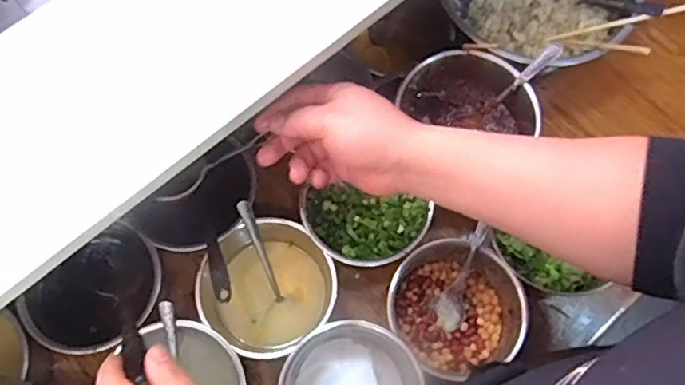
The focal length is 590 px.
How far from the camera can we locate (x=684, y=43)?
745 millimetres

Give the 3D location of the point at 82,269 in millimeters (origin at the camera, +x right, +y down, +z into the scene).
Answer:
(-266, 79, 599)

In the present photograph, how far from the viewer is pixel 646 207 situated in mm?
407

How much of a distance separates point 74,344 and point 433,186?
37.9cm

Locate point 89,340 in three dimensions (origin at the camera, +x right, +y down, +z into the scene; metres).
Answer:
(-0.251, 0.147, 0.581)

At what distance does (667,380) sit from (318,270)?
0.424 m

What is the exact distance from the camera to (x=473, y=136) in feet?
1.487

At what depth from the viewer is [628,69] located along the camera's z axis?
0.727 m

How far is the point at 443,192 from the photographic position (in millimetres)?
469

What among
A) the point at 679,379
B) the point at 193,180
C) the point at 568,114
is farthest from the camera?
the point at 568,114

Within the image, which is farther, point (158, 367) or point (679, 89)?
point (679, 89)

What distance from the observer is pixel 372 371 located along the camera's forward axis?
0.613m

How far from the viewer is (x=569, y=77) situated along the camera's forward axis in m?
0.727

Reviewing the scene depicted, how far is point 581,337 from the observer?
634 mm

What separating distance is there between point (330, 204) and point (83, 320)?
10.85 inches

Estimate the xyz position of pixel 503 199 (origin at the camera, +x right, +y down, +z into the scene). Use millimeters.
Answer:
(123, 5, 449)

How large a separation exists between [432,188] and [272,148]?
15.0cm

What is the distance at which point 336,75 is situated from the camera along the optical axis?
0.627 m

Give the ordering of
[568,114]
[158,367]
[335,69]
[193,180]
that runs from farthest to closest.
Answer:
1. [568,114]
2. [335,69]
3. [193,180]
4. [158,367]

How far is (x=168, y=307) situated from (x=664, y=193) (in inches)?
16.59

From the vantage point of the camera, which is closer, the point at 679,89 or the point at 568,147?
the point at 568,147

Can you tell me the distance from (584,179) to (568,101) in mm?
339

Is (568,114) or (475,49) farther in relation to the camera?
(568,114)
